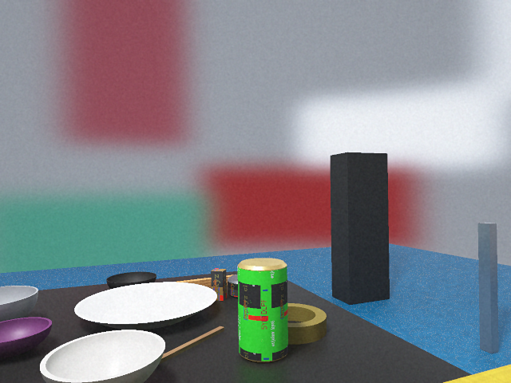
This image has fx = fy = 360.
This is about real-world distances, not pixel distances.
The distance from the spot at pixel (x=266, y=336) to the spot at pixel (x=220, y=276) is 27.6 cm.
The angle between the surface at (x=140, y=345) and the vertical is 31°.
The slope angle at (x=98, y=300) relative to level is 31°.
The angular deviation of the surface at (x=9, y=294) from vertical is 12°.
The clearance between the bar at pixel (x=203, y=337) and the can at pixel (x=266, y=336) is 6.1 cm.
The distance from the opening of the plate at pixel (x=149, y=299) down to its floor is 2.3 cm.
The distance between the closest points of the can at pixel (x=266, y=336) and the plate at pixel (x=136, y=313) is 10.5 cm.
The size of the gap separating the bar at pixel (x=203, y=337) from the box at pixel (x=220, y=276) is 14.6 cm.
